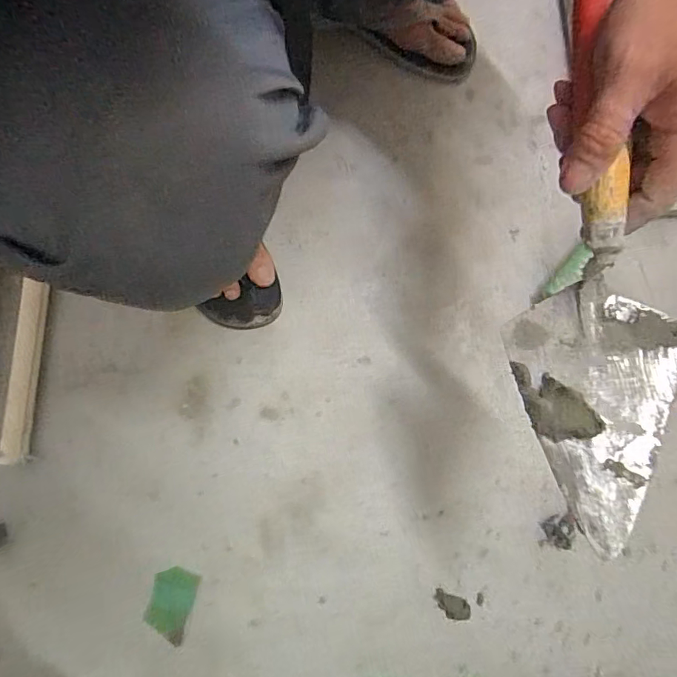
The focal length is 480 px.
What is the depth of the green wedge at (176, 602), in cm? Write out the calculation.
Edges: (185, 569), (163, 638)
Real size ~ 7.4 cm
Size in pixels = sqrt((185 - 163)**2 + (638 - 569)**2) = 72 px
Depth = focal length * real size / size in pixels = 480 * 7.4 / 72 = 49.3 cm
